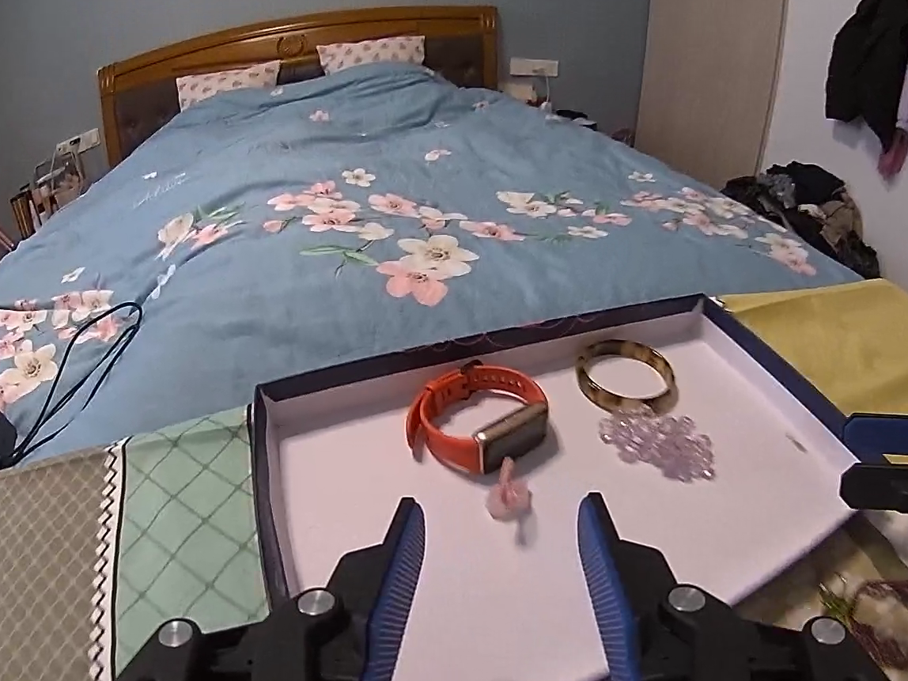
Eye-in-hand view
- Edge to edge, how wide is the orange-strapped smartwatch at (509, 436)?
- 6.7cm
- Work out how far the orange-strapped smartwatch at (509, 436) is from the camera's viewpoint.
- 22.8cm
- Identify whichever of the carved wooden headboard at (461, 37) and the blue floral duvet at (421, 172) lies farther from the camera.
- the carved wooden headboard
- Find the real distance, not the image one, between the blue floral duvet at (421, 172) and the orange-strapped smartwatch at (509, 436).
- 80.6cm
